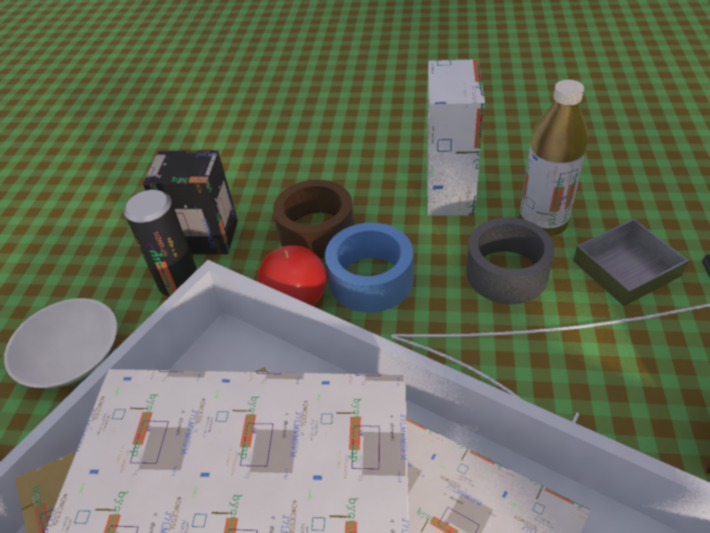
**Question:** Find the real distance, not the image one, between the bowl at pixel (60, 343) and pixel (120, 240).
**Answer:** ~7.0 in

**Question:** Find the real distance, not the image one, between pixel (217, 503) and the can at pixel (161, 239).
**Answer:** ~13.1 in

**Question:** Find the real distance, not the image one, between pixel (296, 57) and pixel (270, 434).
**Answer:** ~33.5 in

**Question:** Find the real distance, not the image one, between pixel (188, 347) and pixel (284, 396).
**Answer:** ~8.7 in

